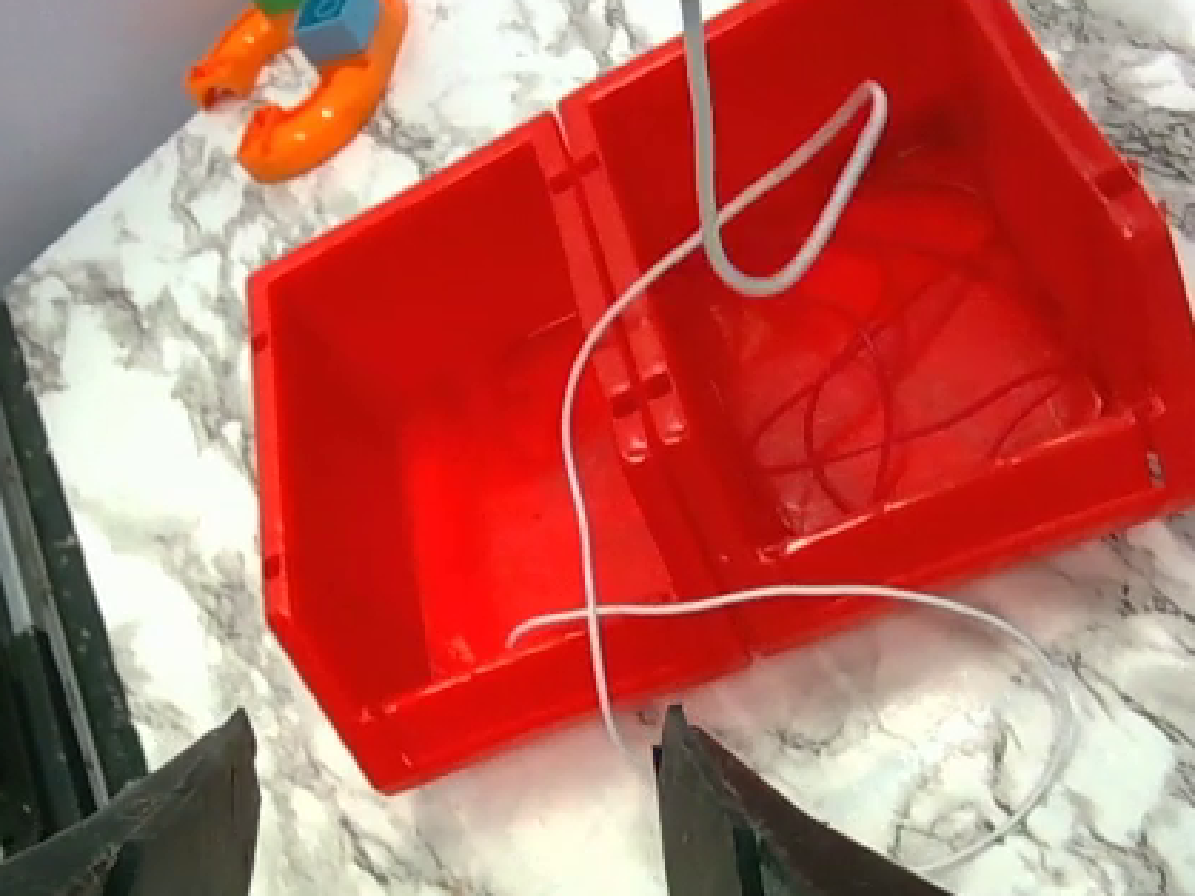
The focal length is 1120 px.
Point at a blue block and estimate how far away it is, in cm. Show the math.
Pixel: (337, 15)
Endpoints: (294, 35), (379, 4)
Size in the image = √((379 - 294)² + (35 - 4)²) = 90 px
Physical size ≈ 4.3 cm
Distance from the camera = focal length × physical size / size in the image = 1120 × 4.3 / 90 = 53.5 cm
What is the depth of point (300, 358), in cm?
38.1
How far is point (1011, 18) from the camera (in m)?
0.284
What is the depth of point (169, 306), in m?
0.546
